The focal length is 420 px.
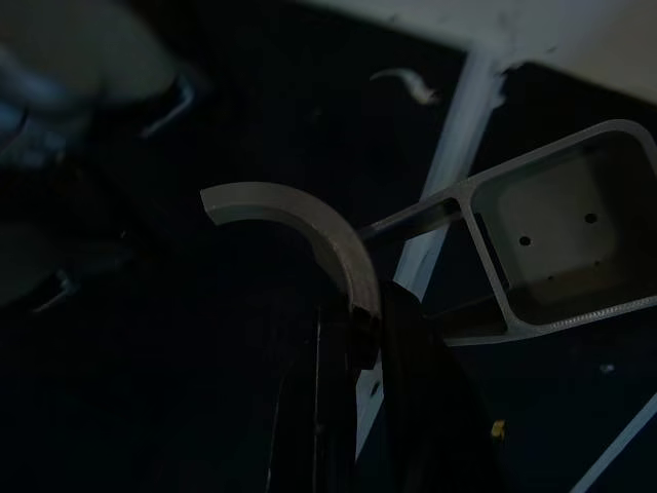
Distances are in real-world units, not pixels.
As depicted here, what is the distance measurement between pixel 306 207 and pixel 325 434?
0.06 m

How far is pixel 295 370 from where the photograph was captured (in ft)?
0.25

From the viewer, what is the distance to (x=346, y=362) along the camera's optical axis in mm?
77

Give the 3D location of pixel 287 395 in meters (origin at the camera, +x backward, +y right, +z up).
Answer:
(-0.072, -0.007, -0.027)

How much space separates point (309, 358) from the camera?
0.256 feet

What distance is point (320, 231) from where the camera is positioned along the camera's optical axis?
0.345 ft

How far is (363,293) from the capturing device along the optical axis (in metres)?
0.10

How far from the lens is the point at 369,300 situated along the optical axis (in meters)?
0.10

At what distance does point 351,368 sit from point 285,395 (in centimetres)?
1.4

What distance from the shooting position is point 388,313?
0.288ft

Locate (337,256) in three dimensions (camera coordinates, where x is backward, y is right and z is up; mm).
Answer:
(-102, 2, -4)

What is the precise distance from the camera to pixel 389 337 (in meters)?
0.08

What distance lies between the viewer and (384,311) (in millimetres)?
90

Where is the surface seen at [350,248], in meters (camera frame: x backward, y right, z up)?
(-0.102, 0.005, -0.002)
